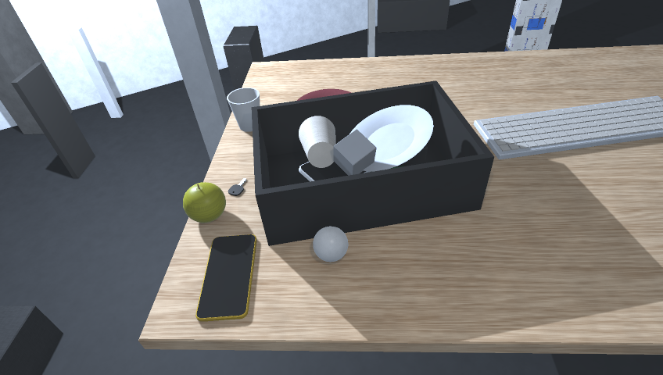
From the lens, the key at x=237, y=188 is about 32 inches away.
The scene depth at the plate at x=396, y=134 is 29 inches.
Measured in 3D, the distance from the key at x=237, y=188 to the block at x=354, y=153 is 11 inches.
Of the two, the surface at x=375, y=189 and the cup at x=244, y=108, the farther is the cup at x=244, y=108.
Of the surface at x=441, y=76 and the block at x=354, y=153, the camera is farther from the surface at x=441, y=76.
Between the surface at x=57, y=347 and the surface at x=410, y=302, the lens is nearest to the surface at x=410, y=302.
Measured point to point, the plate at x=396, y=134 and the cup at x=244, y=108 are 14 inches apart.
Comparing the surface at x=241, y=273 and the surface at x=306, y=94, the more distant object is the surface at x=306, y=94.
